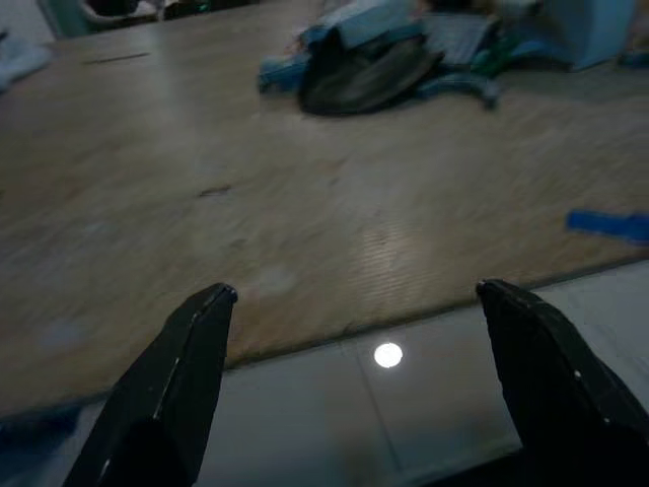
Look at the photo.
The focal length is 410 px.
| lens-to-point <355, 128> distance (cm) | 26 |
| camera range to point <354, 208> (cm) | 20 |
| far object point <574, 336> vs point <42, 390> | point <42, 390> |
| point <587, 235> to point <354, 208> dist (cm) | 10 |
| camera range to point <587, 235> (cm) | 17 |
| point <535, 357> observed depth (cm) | 8 |
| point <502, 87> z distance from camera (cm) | 29 |
